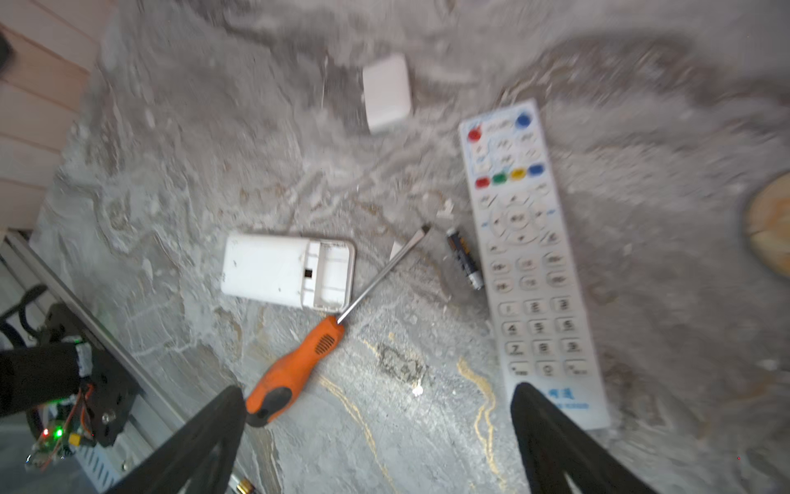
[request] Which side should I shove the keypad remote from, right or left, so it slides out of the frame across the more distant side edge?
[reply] right
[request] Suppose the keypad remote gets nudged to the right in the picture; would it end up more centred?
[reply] no
